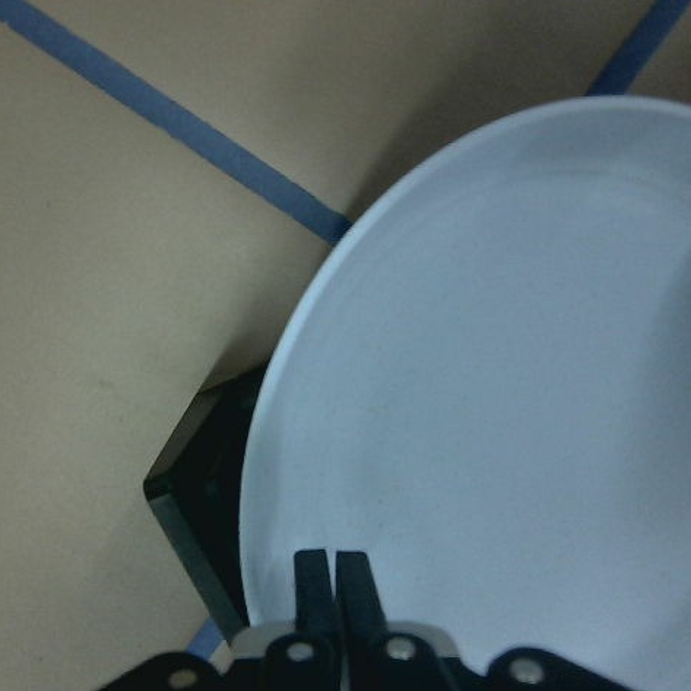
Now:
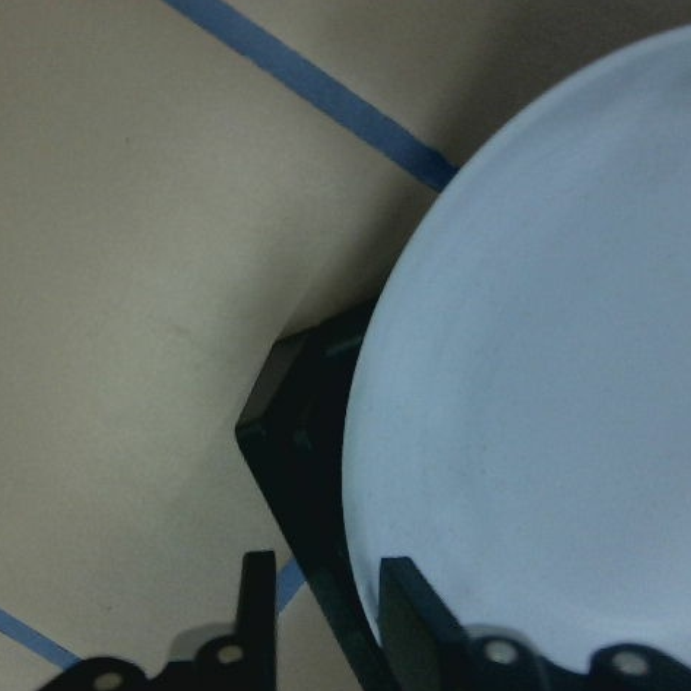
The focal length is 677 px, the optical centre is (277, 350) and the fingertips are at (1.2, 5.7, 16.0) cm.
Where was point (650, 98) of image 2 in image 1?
[511, 170]
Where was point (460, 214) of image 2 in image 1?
[348, 279]
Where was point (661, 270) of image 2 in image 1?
[540, 326]
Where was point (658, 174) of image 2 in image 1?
[528, 241]
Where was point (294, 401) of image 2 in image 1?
[203, 454]
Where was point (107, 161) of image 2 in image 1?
[28, 224]
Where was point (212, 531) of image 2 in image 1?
[141, 578]
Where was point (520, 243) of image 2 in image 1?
[408, 303]
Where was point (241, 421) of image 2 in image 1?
[150, 475]
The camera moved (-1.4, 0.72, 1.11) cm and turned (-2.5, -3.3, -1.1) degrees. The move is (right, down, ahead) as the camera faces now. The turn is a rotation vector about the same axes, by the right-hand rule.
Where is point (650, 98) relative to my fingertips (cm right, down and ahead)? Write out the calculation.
Same point in image 1: (511, 170)
Lens distortion: small
Without the rotation = (511, 170) rotated by (2.5, 3.3, 1.1) degrees = (563, 139)
Shift in x = 563 − 650 = -87 px
Pixels from centre = 563 − 277 = 286 px
Depth = (focal length × move right − pixels from centre × move ahead) / shift = (677 × (-1.4) − 286 × 1.11) / (-87) = (-947.8 − 317.46) / (-87) = -1265.26 / (-87) = 14.5 cm
Right of the camera = (x − centre x) × depth / focal length = (650 − 277) × 14.5 / 677 = 8.0 cm
Down from the camera = (y − centre y) × depth / focal length = (98 − 350) × 14.5 / 677 = -5.4 cm
Offset = (right, down, depth) − fingertips = (8.0, -5.4, 14.5) − (1.2, 5.7, 16.0) = (6.8, -11.1, -1.5) cm
Between the fingers? no
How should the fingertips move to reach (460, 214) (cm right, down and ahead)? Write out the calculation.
Same point in image 1: (348, 279)
Lens distortion: small
Without the rotation = (348, 279) rotated by (2.5, 3.3, 1.1) degrees = (390, 250)
Shift in x = 390 − 460 = -70 px
Pixels from centre = 390 − 277 = 113 px
Depth = (focal length × move right − pixels from centre × move ahead) / shift = (677 × (-1.4) − 113 × 1.11) / (-70) = (-947.8 − 125.43) / (-70) = -1073.23 / (-70) = 15.3 cm
Right of the camera = (x − centre x) × depth / focal length = (460 − 277) × 15.3 / 677 = 4.1 cm
Down from the camera = (y − centre y) × depth / focal length = (214 − 350) × 15.3 / 677 = -3.1 cm
Offset = (right, down, depth) − fingertips = (4.1, -3.1, 15.3) − (1.2, 5.7, 16.0) = (2.9, -8.8, -0.7) cm
Between the fingers? no
